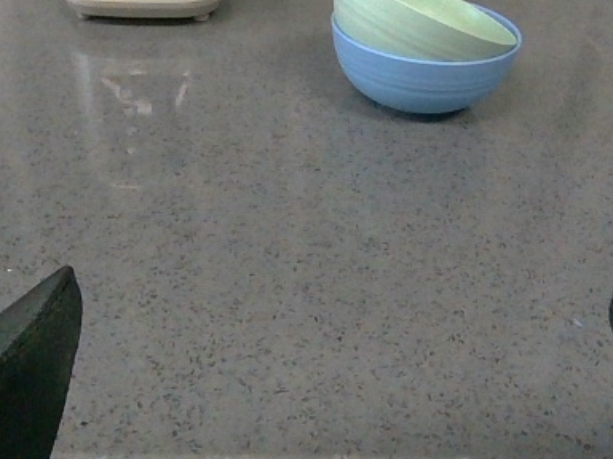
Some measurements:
Straight-line range from the fingertips to the blue bowl located at column 411, row 85: 33 cm.
Looking down the gripper's axis, the fingertips are behind the green bowl located at column 388, row 8 by 31 cm.
